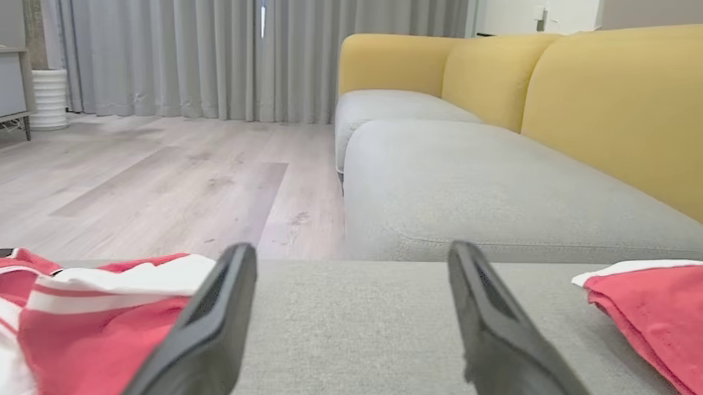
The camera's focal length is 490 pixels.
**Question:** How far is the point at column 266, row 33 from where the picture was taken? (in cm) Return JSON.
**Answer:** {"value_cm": 363.2}

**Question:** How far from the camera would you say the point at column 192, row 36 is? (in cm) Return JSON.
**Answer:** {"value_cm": 361.3}

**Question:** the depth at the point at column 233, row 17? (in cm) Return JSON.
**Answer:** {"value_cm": 359.0}

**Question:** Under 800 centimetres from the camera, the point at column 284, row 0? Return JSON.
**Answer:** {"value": true}

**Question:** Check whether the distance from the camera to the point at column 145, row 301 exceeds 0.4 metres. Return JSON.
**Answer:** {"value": false}

